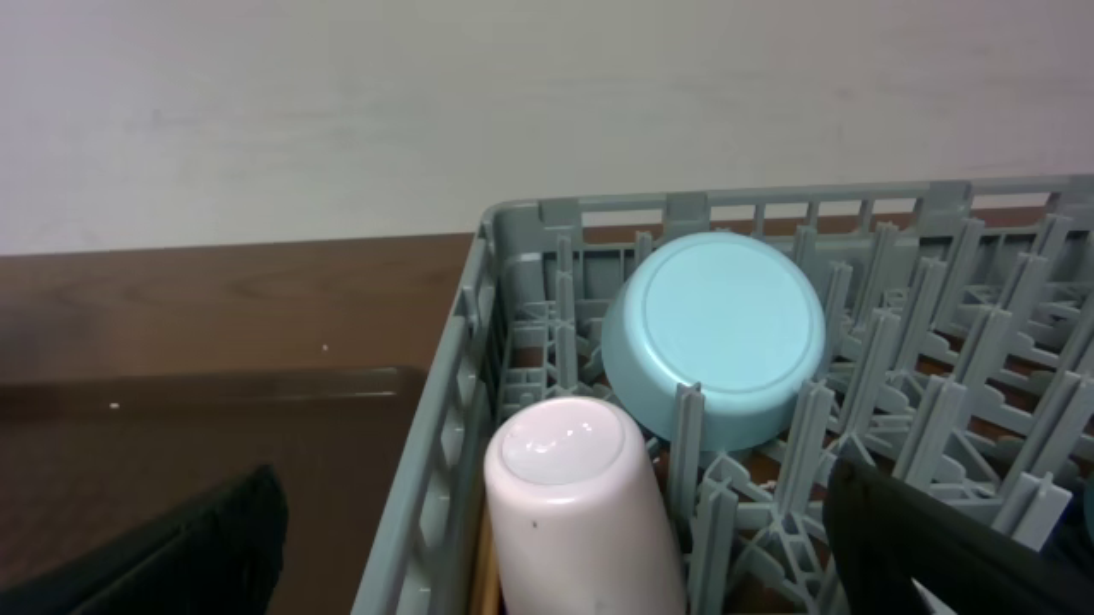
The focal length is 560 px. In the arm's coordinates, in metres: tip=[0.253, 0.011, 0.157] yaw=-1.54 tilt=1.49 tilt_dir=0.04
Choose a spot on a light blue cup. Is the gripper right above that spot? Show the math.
Light blue cup: at (715, 316)
Spot straight below the gripper: below the image
Offset right in the image: about 0.077 m
Offset up in the image: about 0.165 m
Image right, in the arm's axes = (cos(yaw), sin(yaw)) = (cos(-1.54), sin(-1.54)) = (0.031, -1.000)
Image up, in the arm's axes = (-sin(yaw), cos(yaw)) = (1.000, 0.031)
Move = offset right * image right + offset up * image up = 0.077 * (0.031, -1.000) + 0.165 * (1.000, 0.031) = (0.167, -0.072) m
New position = tip + move = (0.253, 0.011) + (0.167, -0.072) = (0.420, -0.061) m
Distance to move = sqrt(0.167^2 + (-0.072)^2) = 0.182 m
Lined up (within 0.02 m)? 0.182 >= 0.02, so no
